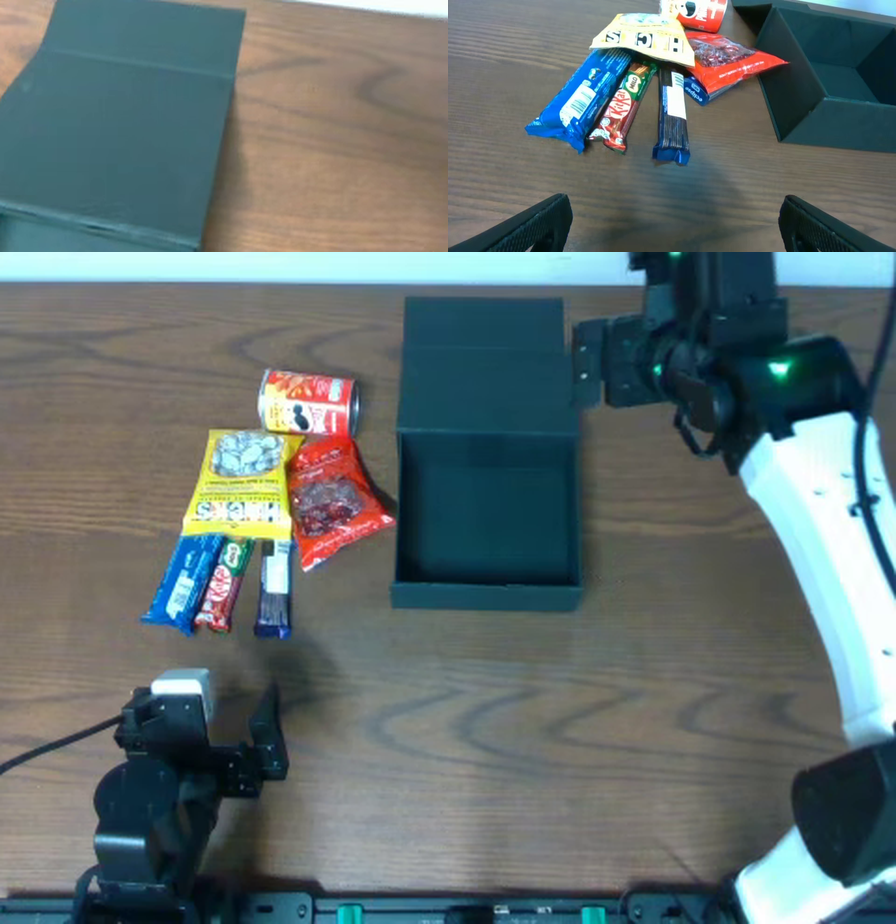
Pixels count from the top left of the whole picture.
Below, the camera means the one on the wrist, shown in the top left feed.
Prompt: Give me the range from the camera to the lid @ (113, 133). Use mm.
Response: 334 mm

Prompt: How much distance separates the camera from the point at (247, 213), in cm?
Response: 35.9 cm

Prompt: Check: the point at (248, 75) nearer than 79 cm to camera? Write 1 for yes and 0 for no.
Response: 1

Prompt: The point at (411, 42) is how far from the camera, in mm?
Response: 420 mm

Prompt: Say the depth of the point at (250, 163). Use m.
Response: 0.375 m

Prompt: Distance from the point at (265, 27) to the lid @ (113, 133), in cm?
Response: 19.2 cm

